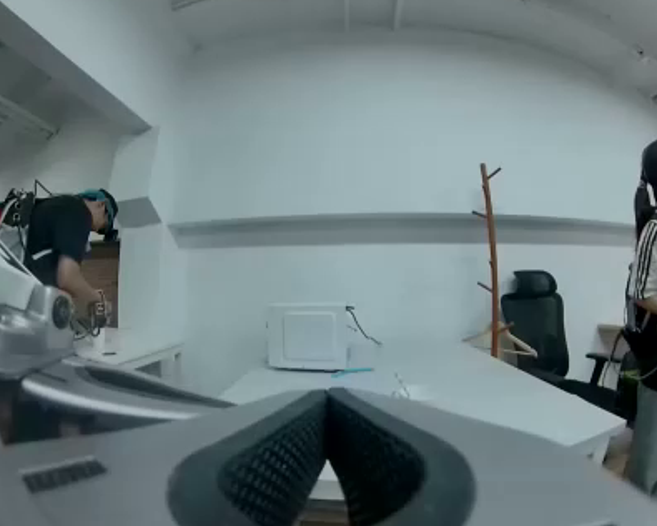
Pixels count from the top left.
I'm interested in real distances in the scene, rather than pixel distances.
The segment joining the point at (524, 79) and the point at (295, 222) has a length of 215 cm.
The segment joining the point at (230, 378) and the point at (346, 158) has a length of 157 cm.
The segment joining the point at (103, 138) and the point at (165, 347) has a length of 201 cm.
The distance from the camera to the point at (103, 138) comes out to 166 cm.
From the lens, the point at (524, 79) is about 143 cm away.
